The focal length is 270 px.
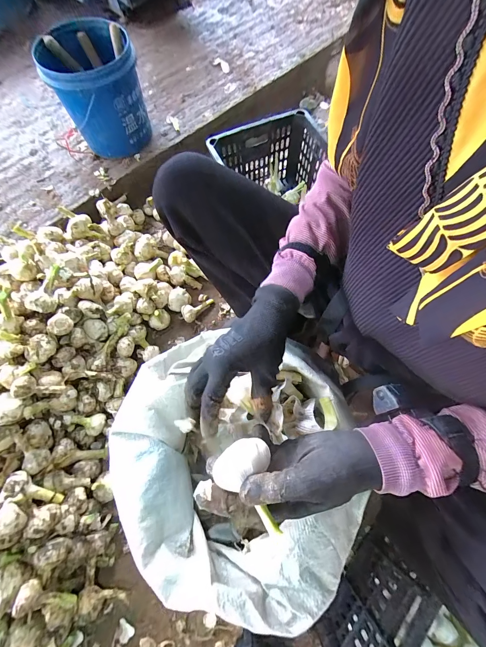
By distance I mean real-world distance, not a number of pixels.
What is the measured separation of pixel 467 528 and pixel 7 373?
728mm

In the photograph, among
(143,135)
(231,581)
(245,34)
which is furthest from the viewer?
(245,34)

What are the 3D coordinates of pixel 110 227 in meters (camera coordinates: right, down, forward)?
(-0.382, -0.278, 0.779)

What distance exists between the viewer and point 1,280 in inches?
24.09

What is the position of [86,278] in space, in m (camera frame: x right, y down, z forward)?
(-0.353, -0.101, 0.611)

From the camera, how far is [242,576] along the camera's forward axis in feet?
1.012

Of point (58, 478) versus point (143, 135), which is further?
point (143, 135)

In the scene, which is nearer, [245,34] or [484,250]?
[484,250]

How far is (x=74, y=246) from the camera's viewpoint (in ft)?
2.411

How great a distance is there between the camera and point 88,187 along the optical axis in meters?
0.807

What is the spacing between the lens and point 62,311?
1.924ft

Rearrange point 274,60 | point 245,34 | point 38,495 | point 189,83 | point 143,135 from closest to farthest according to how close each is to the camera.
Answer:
point 38,495, point 143,135, point 189,83, point 274,60, point 245,34

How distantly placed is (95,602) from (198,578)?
1.347 feet

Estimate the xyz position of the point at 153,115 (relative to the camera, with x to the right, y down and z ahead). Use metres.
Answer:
(-0.305, -0.714, 0.924)

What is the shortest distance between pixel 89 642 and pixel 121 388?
48.8 cm

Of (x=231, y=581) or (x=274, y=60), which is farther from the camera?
(x=274, y=60)

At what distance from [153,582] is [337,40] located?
1801mm

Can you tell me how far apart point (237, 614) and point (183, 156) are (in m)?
0.558

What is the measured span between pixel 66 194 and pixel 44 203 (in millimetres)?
67

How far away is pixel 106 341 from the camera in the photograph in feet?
2.186

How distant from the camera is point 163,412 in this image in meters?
0.360

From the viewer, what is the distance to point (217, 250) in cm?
45.6

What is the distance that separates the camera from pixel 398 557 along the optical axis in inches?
18.62
